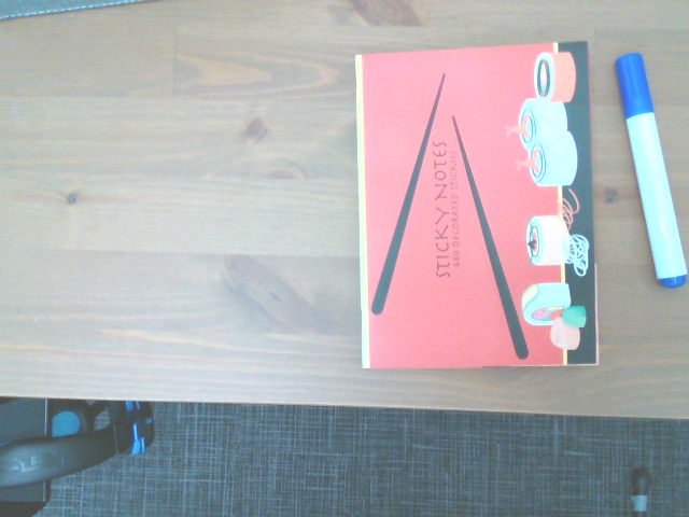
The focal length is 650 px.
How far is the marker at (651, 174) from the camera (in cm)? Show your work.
Actual size ≈ 13.2 cm
Opposite edges: (628, 54), (674, 286)
Size in pixels = √((674 − 628)² + (286 − 54)²) = 237 px
Depth = focal length × actual size ÷ size in pixels = 650 × 13.2 ÷ 237 = 36.2 cm
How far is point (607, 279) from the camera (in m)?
0.376
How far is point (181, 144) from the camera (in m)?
0.387
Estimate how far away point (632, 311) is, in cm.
37.5
